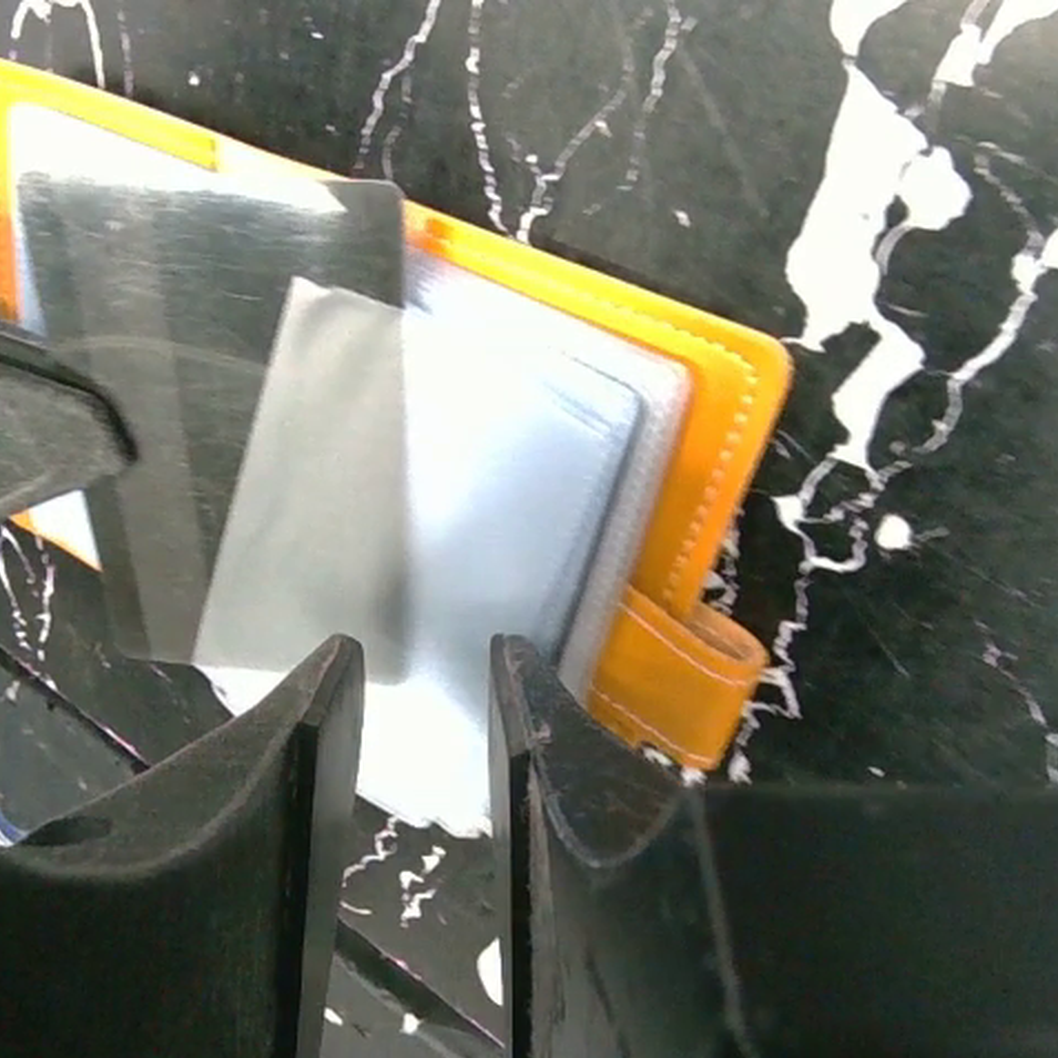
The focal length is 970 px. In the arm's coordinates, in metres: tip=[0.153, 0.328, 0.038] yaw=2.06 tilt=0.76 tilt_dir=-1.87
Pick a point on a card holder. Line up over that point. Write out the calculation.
Card holder: pixel (679, 666)
Going straight down, the gripper lands at: (451, 634)
Offset right in the image ≈ 0.036 m
Offset up in the image ≈ 0.001 m
Image right, in the arm's axes = (cos(yaw), sin(yaw)) = (cos(2.06), sin(2.06)) = (-0.470, 0.883)
Image up, in the arm's axes = (-sin(yaw), cos(yaw)) = (-0.883, -0.470)
Move = offset right * image right + offset up * image up = 0.036 * (-0.470, 0.883) + 0.001 * (-0.883, -0.470) = (-0.018, 0.031) m
Target = tip + move = (0.153, 0.328) + (-0.018, 0.031) = (0.135, 0.359) m
Distance to move = sqrt((-0.018)^2 + 0.031^2) = 0.036 m
Already lined up (within 0.02 m)? 0.036 >= 0.02, so no
